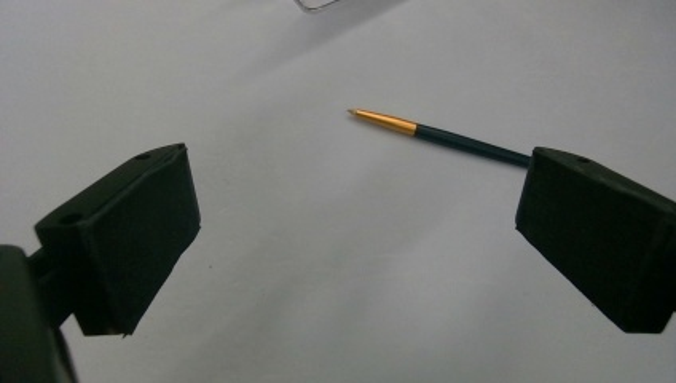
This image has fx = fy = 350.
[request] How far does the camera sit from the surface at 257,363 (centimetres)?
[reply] 14.7 cm
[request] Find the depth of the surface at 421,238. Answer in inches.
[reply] 6.9 in
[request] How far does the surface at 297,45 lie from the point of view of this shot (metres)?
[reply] 0.226 m
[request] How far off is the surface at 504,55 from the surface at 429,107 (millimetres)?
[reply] 74 mm
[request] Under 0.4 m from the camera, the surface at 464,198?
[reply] Yes
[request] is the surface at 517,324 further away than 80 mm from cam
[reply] Yes
